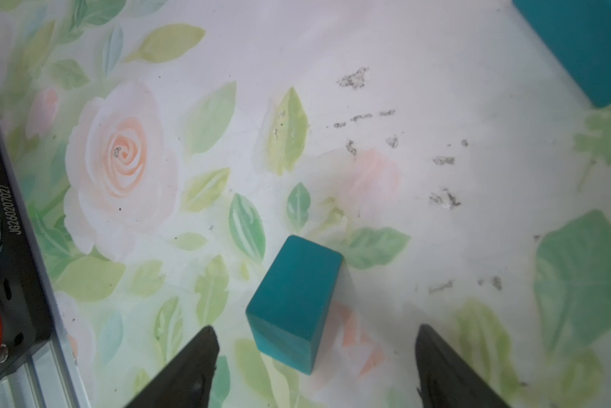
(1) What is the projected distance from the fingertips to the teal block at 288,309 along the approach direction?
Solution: 1.2 cm along the approach axis.
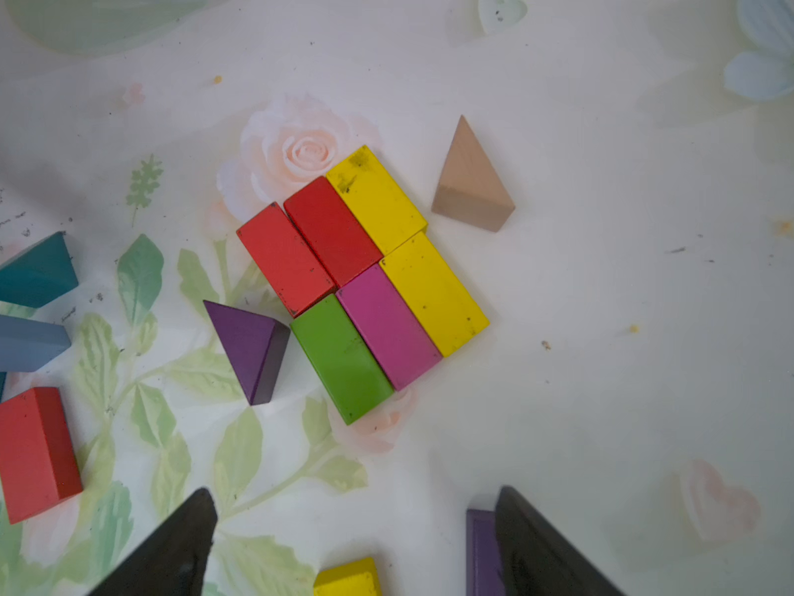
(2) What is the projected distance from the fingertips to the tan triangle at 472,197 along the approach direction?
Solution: 11.9 cm along the approach axis.
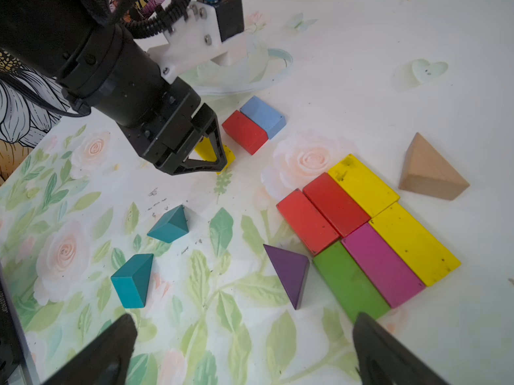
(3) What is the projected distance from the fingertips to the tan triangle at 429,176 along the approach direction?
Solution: 10.7 cm along the approach axis.
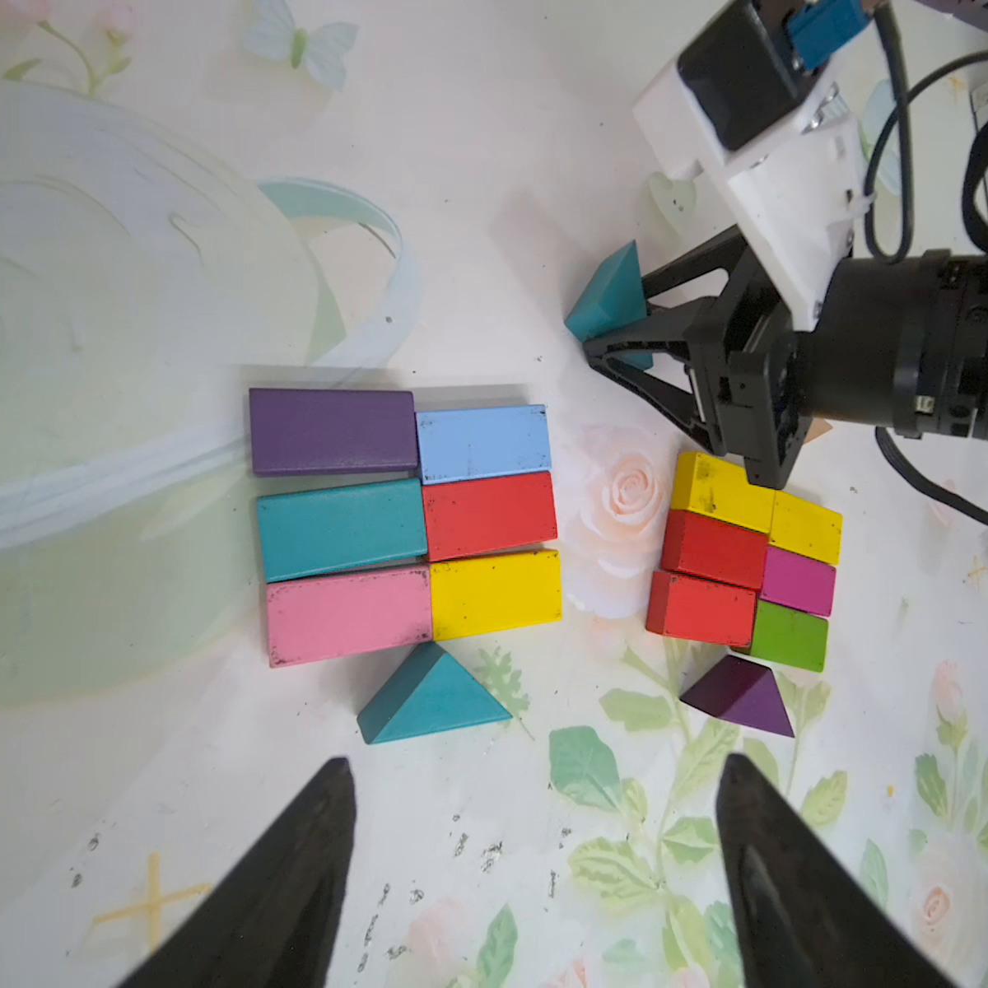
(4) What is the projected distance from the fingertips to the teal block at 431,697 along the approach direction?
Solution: 9.0 cm along the approach axis.
